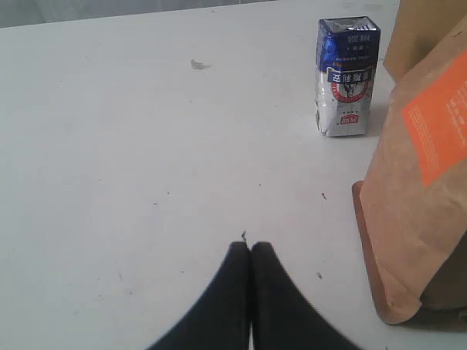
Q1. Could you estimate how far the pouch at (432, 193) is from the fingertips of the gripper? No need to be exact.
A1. about 4 in

